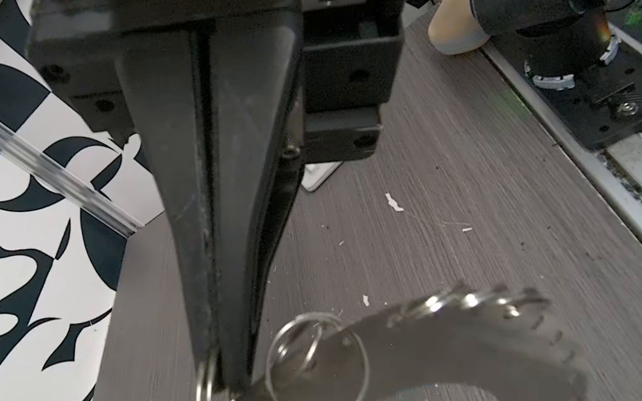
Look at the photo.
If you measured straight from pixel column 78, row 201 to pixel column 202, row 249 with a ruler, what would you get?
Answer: 88.4 centimetres or so.
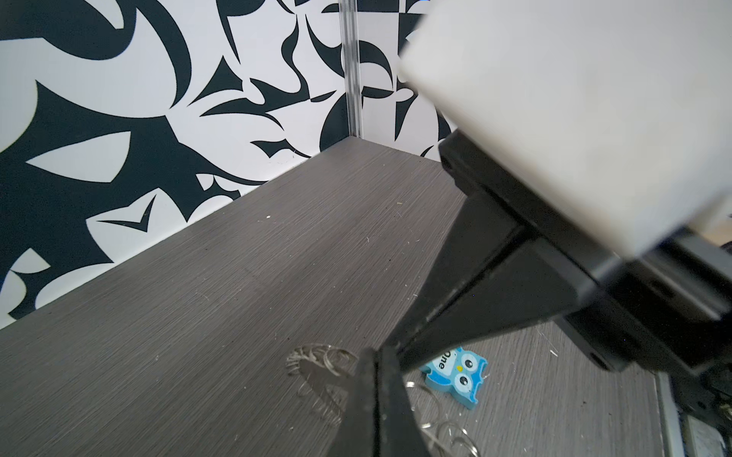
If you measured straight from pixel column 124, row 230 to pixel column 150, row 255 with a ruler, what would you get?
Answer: 6.6 centimetres or so.
